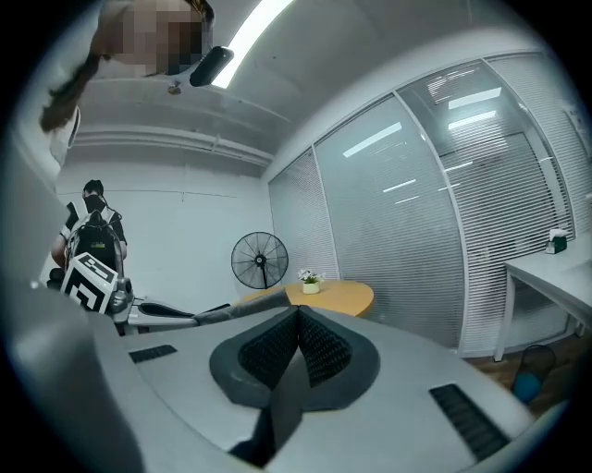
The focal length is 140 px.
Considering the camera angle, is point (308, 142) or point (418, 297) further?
point (308, 142)

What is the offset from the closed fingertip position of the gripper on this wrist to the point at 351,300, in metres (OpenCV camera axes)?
(0.307, 0.301, 0.610)

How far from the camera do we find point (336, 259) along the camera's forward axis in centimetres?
139.3

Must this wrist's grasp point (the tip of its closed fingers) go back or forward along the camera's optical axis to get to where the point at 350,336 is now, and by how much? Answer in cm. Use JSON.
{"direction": "back", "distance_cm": 4.4}

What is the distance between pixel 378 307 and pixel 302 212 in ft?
4.380

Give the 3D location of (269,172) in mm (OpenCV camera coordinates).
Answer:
(-507, -1154, 2292)

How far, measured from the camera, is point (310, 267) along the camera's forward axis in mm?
1662

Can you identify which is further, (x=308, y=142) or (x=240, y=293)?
(x=240, y=293)

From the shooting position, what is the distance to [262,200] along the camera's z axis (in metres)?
2.375

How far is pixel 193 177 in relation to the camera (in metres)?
1.728

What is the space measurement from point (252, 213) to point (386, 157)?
198.7 cm

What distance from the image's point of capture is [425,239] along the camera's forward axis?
0.809m

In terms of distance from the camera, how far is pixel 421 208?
824 millimetres

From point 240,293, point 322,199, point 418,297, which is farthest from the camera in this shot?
point 240,293

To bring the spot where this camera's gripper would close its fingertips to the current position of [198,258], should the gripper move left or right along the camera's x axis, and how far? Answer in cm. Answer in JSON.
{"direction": "left", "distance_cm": 134.8}

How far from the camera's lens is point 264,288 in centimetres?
187.9

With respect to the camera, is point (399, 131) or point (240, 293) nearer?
point (399, 131)

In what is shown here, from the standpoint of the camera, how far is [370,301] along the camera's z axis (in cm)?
64.8

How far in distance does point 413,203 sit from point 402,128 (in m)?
0.666

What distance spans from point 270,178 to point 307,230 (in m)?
1.241

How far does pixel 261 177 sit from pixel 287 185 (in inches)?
33.19

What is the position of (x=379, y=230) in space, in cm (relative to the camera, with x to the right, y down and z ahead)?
(68.3, -6.1, 107.5)

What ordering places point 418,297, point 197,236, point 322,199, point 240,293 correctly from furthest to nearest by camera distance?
point 240,293, point 197,236, point 322,199, point 418,297

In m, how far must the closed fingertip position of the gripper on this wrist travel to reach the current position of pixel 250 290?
2.167

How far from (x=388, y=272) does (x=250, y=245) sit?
1.688 metres

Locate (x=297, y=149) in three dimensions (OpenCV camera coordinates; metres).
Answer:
(-0.015, -1.264, 1.789)

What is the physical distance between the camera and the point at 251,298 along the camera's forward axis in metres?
1.023
